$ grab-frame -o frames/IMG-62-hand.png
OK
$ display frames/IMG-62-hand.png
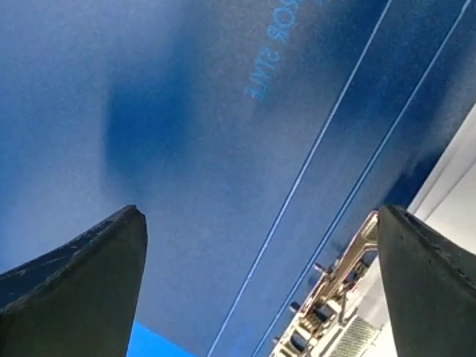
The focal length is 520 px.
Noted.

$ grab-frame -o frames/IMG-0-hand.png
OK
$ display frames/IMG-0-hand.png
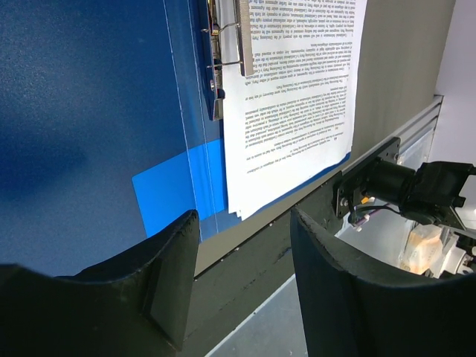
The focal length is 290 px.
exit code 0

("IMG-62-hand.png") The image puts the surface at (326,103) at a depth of 6.3 inches.
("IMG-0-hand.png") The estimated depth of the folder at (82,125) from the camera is 6.8 inches.
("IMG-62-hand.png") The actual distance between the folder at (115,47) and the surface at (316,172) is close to 3.6 inches.
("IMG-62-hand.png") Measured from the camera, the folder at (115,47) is 7.9 inches away.
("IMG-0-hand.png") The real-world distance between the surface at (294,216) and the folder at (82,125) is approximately 5.3 inches.
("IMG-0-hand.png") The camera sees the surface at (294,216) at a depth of 5.3 inches.
